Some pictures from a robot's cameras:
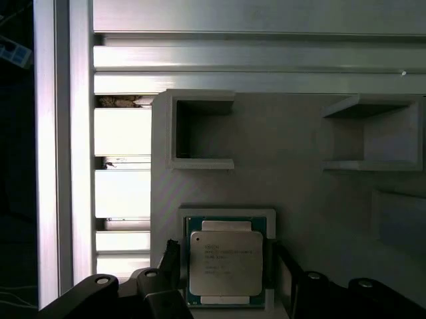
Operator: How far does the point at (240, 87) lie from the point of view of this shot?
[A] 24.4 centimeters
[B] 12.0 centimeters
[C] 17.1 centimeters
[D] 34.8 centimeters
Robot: C
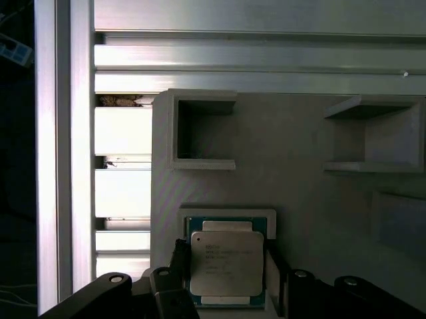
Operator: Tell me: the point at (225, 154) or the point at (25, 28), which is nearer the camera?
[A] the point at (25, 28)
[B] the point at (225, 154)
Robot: B
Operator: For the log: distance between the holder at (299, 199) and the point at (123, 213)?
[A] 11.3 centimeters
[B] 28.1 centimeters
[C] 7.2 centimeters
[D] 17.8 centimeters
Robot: A
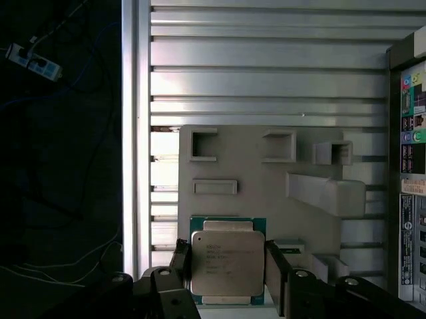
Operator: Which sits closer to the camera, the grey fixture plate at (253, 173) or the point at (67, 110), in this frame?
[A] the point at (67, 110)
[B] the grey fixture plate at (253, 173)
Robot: B
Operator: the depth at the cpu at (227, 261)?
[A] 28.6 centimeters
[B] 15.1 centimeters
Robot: B
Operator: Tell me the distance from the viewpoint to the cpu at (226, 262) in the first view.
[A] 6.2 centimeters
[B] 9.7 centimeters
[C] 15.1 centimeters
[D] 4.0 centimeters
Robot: C
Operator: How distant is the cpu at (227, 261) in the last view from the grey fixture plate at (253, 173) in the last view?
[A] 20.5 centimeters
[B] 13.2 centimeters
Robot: A
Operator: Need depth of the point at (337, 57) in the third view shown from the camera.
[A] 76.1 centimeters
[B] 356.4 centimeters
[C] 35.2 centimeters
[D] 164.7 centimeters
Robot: C
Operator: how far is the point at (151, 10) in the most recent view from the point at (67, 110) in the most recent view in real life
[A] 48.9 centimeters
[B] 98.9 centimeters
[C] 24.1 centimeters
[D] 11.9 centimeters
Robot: B
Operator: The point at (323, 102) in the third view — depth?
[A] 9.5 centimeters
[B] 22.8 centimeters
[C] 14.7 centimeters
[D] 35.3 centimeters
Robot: D
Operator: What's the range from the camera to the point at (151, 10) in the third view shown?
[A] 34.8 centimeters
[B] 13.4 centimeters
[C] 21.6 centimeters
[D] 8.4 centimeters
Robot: A
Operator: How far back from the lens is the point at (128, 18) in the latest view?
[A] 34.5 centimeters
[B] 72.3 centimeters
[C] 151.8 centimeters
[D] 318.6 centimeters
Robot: A
